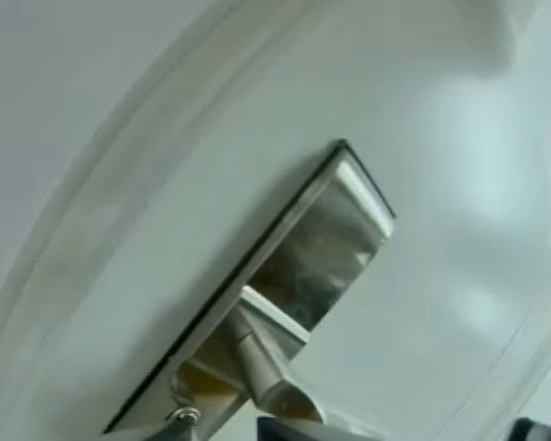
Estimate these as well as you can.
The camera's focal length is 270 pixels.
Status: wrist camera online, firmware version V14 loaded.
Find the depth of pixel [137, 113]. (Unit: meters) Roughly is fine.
0.11 meters
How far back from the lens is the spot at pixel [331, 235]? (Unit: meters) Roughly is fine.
0.16 meters
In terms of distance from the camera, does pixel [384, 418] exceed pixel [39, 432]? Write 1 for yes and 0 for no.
1
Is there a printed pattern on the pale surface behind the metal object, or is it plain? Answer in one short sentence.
It looks plain, with no printed pattern.
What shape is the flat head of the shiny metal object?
Roughly rectangular
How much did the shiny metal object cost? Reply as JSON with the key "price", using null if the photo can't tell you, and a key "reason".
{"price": null, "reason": "The photo doesn't show what it cost."}
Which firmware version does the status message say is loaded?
V14
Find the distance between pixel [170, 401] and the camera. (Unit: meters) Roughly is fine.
0.13 meters
